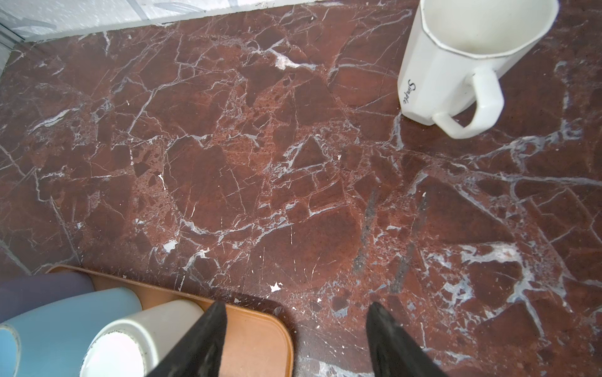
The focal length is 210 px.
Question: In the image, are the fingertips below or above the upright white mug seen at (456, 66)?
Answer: In the image, the fingertips are below the upright white mug seen at (456, 66).

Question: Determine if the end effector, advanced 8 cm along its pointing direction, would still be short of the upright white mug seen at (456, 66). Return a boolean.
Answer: True

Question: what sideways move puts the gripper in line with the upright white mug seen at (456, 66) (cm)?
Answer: 12.3 cm right or so.

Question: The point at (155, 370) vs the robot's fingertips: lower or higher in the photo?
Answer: The point at (155, 370) is lower in the photo.

